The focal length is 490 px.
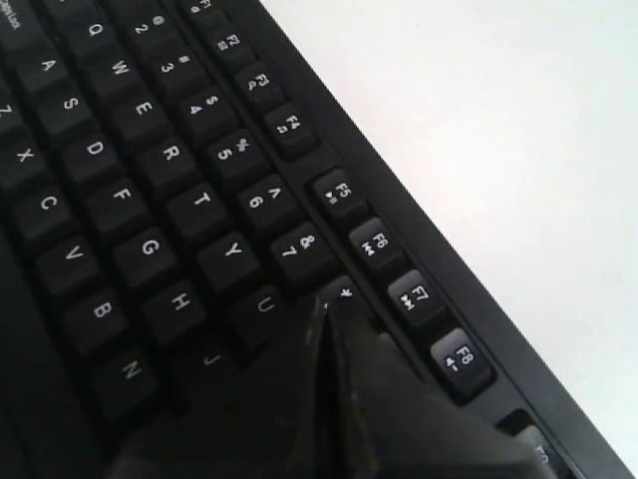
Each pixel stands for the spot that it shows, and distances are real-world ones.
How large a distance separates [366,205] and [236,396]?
0.085 metres

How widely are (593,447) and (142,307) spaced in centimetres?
12.2

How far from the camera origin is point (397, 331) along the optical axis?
134mm

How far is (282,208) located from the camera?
0.477 feet

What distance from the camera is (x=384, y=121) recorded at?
7.20 inches

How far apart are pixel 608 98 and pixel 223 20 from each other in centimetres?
14.8

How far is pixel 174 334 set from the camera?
0.132 metres

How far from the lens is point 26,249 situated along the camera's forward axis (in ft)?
0.466

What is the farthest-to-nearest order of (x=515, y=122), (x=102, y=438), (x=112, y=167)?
1. (x=515, y=122)
2. (x=112, y=167)
3. (x=102, y=438)

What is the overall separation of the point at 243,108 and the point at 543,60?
0.402ft

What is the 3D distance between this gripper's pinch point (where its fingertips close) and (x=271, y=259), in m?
0.034

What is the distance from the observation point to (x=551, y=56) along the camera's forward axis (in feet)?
0.649

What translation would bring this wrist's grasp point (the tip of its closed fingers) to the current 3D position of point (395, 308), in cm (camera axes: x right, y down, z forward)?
(1.9, -1.0, 1.4)

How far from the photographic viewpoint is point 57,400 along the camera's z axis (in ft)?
0.414

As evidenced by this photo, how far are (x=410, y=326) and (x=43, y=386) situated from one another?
9.7cm

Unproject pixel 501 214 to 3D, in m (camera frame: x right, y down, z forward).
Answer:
(0.064, -0.002, 0.172)

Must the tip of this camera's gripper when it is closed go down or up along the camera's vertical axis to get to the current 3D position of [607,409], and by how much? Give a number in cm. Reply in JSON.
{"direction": "down", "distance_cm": 2.3}

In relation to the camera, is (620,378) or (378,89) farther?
(378,89)

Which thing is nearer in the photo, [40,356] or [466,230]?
[40,356]

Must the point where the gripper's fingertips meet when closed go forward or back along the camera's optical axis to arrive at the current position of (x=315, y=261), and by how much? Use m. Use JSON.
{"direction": "forward", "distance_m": 0.019}

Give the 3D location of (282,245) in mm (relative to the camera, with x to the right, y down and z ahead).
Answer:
(-10, 7, 141)

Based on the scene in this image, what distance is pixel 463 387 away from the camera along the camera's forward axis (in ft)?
0.419

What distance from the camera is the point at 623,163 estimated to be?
0.181 m

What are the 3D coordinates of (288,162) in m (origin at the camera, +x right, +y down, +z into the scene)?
(-0.009, -0.018, 0.154)

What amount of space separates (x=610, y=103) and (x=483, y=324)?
0.114 metres

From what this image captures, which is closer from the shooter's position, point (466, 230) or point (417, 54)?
point (466, 230)

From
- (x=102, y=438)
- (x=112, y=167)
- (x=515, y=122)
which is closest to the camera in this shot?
(x=102, y=438)
